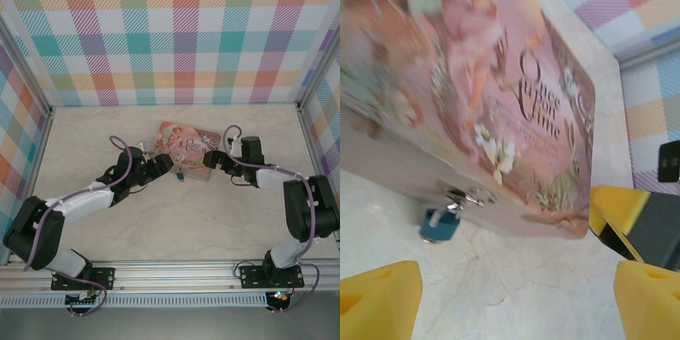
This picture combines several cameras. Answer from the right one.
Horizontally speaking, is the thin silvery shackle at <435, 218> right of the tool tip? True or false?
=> False
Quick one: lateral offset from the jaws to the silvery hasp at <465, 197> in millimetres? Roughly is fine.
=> Left by 33 millimetres
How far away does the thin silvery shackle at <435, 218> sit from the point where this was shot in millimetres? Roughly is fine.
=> ~192 millimetres
